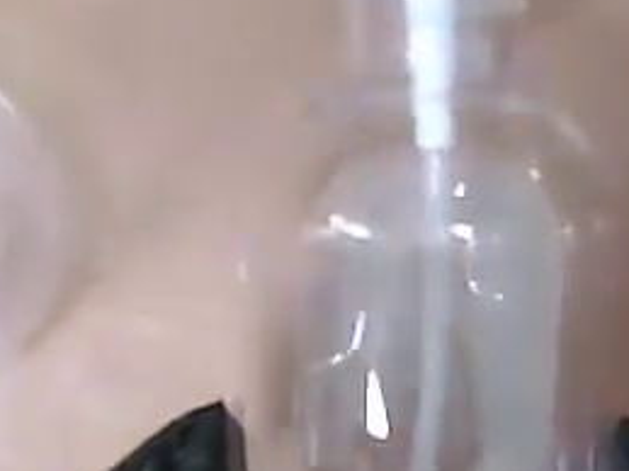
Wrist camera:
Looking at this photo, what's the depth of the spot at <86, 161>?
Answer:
Approx. 0.183 m.
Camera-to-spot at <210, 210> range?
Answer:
Approx. 0.182 m.
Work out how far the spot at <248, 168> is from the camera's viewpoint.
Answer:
Approx. 0.181 m.
